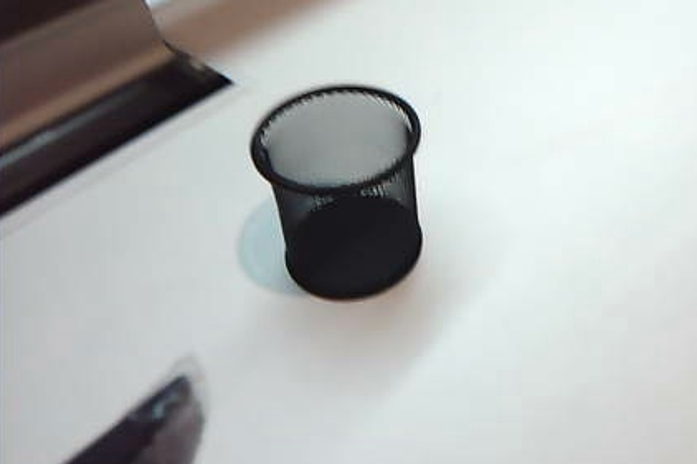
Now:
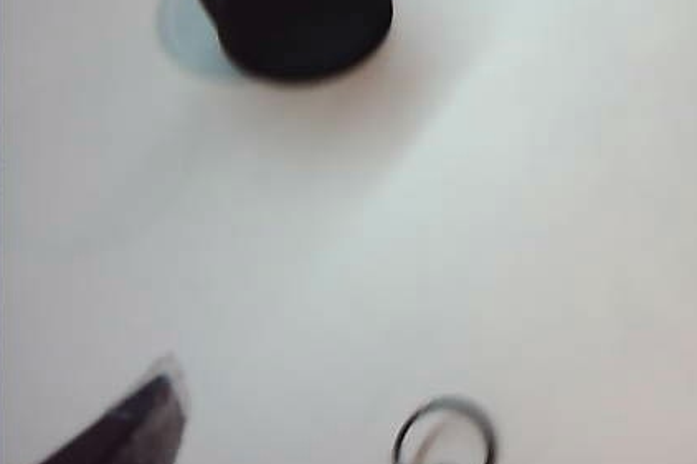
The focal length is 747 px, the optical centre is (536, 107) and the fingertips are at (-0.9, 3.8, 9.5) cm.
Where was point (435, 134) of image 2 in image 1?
[450, 342]
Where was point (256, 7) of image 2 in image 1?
[321, 233]
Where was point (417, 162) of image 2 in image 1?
[433, 363]
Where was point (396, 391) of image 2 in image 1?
out of view
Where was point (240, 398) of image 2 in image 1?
out of view
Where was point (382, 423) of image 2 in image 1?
out of view
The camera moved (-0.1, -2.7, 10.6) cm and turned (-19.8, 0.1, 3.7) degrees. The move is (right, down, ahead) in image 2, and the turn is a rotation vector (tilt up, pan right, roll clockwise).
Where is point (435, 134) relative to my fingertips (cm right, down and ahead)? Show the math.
Same point in image 1: (450, 342)
Lens distortion: small
Corrected for the turn = (450, 342) rotated by (19.8, -0.1, -3.7) degrees = (459, 82)
Shift in y = 82 - 134 = -52 px
Pixels from centre = 82 - 107 = -25 px
Depth = (focal length * move down - pixels from centre * move ahead) / shift = (747 * (-2.7) - (-25) * 10.6) / (-52) = (-2016.9 - (-265)) / (-52) = -1751.9 / (-52) = 33.7 cm
Right of the camera = (x - centre x) * depth / focal length = (435 - 536) * 33.7 / 747 = -4.6 cm
Down from the camera = (y - centre y) * depth / focal length = (134 - 107) * 33.7 / 747 = 1.2 cm
From the fingertips = (right, down, depth) - fingertips = (-4.6, 1.2, 33.7) - (-0.9, 3.8, 9.5) = (-3.7, -2.6, 24.2) cm
If I closed now, would that point be between the fingertips? no
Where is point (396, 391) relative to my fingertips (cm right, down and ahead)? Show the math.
Same point in image 1: out of view, so can't triangulate
Estimated depth: about 28.3 cm
Right of the camera = (x - centre x) * depth / focal length = (396 - 536) * 28.3 / 747 = -5.3 cm
Down from the camera = (y - centre y) * depth / focal length = (391 - 107) * 28.3 / 747 = 10.8 cm
From the fingertips = (right, down, depth) - fingertips = (-5.3, 10.8, 28.3) - (-0.9, 3.8, 9.5) = (-4.4, 7.0, 18.8) cm
If I closed now, would that point be between the fingertips? no
